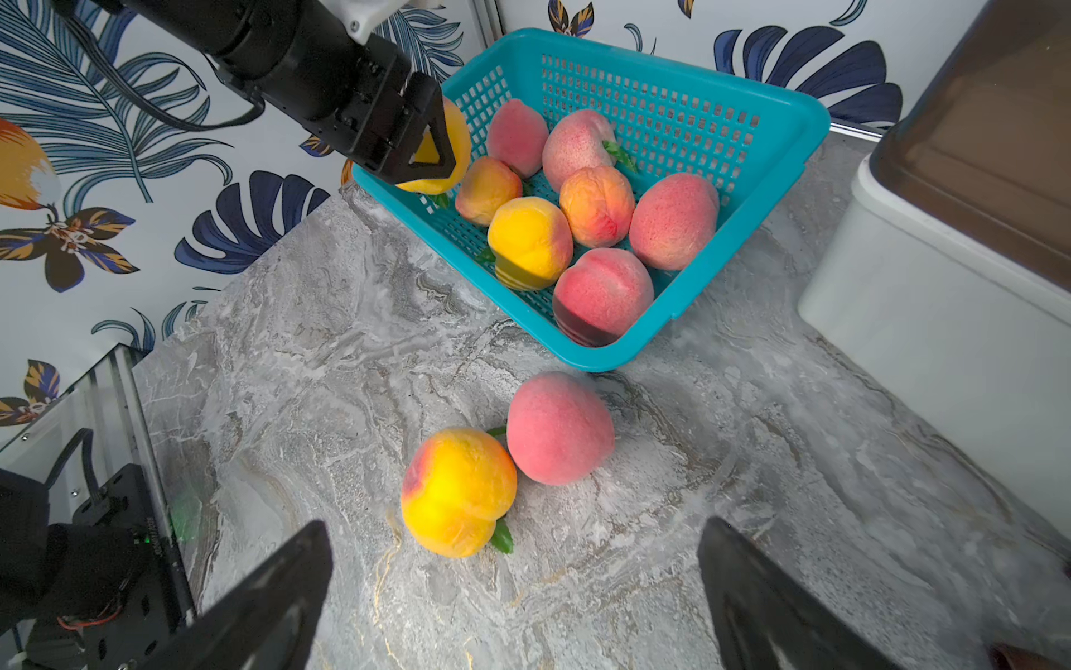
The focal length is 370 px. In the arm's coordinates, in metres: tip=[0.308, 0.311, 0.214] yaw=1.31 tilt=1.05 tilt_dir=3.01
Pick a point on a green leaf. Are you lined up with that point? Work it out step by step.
Green leaf: pixel (611, 147)
Going straight down, the gripper lands at: (584, 570)
Offset right in the image ≈ 0.060 m
Offset up in the image ≈ 0.344 m
Image right, in the arm's axes = (cos(yaw), sin(yaw)) = (cos(1.31), sin(1.31)) = (0.258, 0.966)
Image up, in the arm's axes = (-sin(yaw), cos(yaw)) = (-0.966, 0.258)
Move = offset right · image right + offset up · image up = 0.060 · (0.258, 0.966) + 0.344 · (-0.966, 0.258) = (-0.317, 0.147) m
New position = tip + move = (0.308, 0.311) + (-0.317, 0.147) = (-0.009, 0.458) m
Distance to move = √((-0.317)² + 0.147²) = 0.349 m
Lined up (within 0.02 m)? 0.349 ≥ 0.02, so no
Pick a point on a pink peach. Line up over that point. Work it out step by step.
Pink peach: pixel (559, 424)
Going straight down, the gripper lands at: (584, 570)
Offset right in the image ≈ -0.005 m
Offset up in the image ≈ 0.074 m
Image right, in the arm's axes = (cos(yaw), sin(yaw)) = (cos(1.31), sin(1.31)) = (0.258, 0.966)
Image up, in the arm's axes = (-sin(yaw), cos(yaw)) = (-0.966, 0.258)
Move = offset right · image right + offset up · image up = -0.005 · (0.258, 0.966) + 0.074 · (-0.966, 0.258) = (-0.073, 0.014) m
New position = tip + move = (0.308, 0.311) + (-0.073, 0.014) = (0.235, 0.325) m
Distance to move = √((-0.073)² + 0.014²) = 0.074 m
Lined up before the move (within 0.02 m)? 0.074 ≥ 0.02, so no
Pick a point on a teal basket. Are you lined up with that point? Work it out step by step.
Teal basket: pixel (719, 127)
Going straight down, the gripper lands at: (584, 570)
Offset right in the image ≈ 0.148 m
Offset up in the image ≈ 0.305 m
Image right, in the arm's axes = (cos(yaw), sin(yaw)) = (cos(1.31), sin(1.31)) = (0.258, 0.966)
Image up, in the arm's axes = (-sin(yaw), cos(yaw)) = (-0.966, 0.258)
Move = offset right · image right + offset up · image up = 0.148 · (0.258, 0.966) + 0.305 · (-0.966, 0.258) = (-0.256, 0.222) m
New position = tip + move = (0.308, 0.311) + (-0.256, 0.222) = (0.052, 0.533) m
Distance to move = √((-0.256)² + 0.222²) = 0.339 m
Lined up (within 0.02 m)? 0.339 ≥ 0.02, so no
